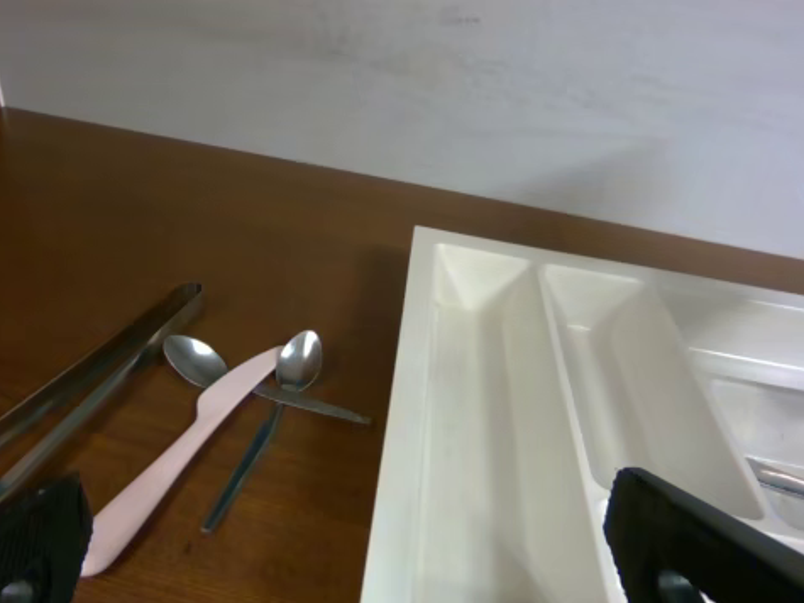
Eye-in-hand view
> Taking x as the pixel column, increasing rightward, which object would argmin over x return: the pink knife at pixel (119, 519) or the spoon at pixel (300, 356)?
[A] the spoon [B] the pink knife
B
> In the camera's view, should the gripper head left or right to get from the pink knife at pixel (119, 519) to the spoon at pixel (300, 356)?
[A] right [B] left
A
> A scan reads the image's pixels row by row starting from the top. Which does it reach first, the spoon at pixel (300, 356) or the pink knife at pixel (119, 519)?
[A] the pink knife [B] the spoon
B
